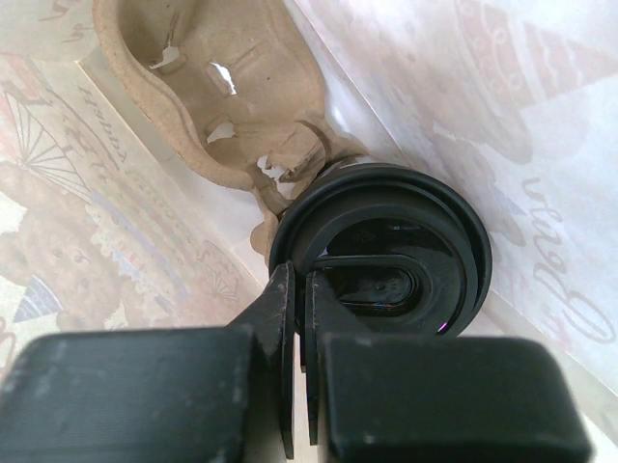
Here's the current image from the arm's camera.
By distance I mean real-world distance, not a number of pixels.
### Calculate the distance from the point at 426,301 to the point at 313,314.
6.7 centimeters

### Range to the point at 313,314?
9.5 centimeters

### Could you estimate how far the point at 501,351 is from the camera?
3.4 centimeters

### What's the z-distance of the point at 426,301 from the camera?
14.5 centimeters

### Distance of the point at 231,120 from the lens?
20.2 centimeters

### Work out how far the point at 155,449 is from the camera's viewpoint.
2.9 centimeters

